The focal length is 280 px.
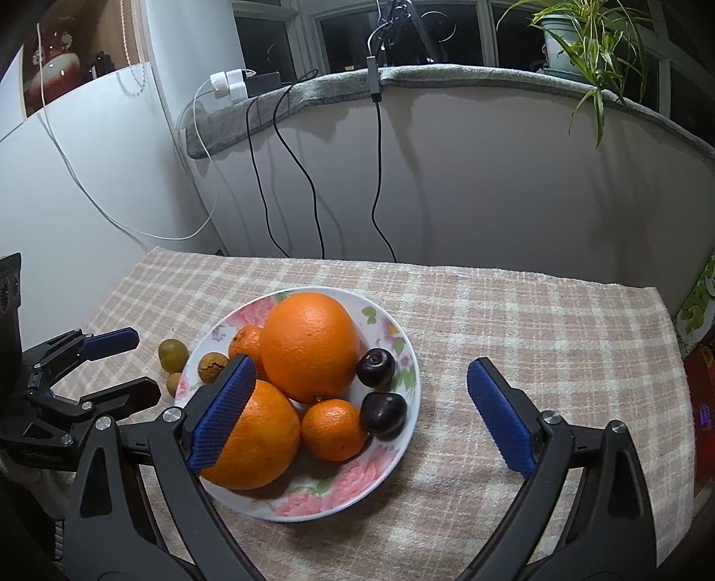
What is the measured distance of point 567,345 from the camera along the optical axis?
0.17 meters

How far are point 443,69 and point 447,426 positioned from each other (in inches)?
15.15

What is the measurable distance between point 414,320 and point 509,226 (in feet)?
0.92

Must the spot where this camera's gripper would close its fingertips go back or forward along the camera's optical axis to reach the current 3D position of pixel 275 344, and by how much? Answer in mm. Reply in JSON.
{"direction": "forward", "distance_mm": 26}

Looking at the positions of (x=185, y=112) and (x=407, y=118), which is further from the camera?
(x=185, y=112)

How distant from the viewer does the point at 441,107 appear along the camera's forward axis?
0.993 feet

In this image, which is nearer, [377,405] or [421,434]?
[377,405]

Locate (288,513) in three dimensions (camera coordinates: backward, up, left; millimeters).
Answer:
(-103, -121, 37)

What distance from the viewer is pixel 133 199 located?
1.271 feet

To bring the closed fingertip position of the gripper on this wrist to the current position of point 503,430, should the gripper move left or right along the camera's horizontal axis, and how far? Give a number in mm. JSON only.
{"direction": "right", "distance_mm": 47}

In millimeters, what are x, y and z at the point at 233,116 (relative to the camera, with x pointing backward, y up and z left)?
(-385, 294, 224)

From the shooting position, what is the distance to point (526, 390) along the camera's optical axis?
16.1 cm

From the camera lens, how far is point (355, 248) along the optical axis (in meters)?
0.53

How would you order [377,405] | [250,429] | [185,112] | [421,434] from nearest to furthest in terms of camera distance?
[250,429] < [377,405] < [421,434] < [185,112]

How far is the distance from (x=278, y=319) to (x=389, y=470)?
0.11m

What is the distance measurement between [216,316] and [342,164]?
29.5cm

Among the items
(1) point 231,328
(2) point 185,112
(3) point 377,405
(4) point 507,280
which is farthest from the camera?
(2) point 185,112

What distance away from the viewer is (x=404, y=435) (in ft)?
0.43

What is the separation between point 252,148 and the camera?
42.9cm

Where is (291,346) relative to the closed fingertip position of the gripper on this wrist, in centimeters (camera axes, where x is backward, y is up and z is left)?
(-2.0, 0.1, 4.0)

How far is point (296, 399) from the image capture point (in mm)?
152

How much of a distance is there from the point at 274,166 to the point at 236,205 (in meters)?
0.15

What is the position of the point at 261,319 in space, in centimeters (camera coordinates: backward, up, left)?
(-22.4, -3.1, 8.5)

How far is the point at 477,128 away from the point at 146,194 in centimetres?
60.6

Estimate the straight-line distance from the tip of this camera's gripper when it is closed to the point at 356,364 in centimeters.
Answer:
3.4

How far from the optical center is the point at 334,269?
0.971 ft
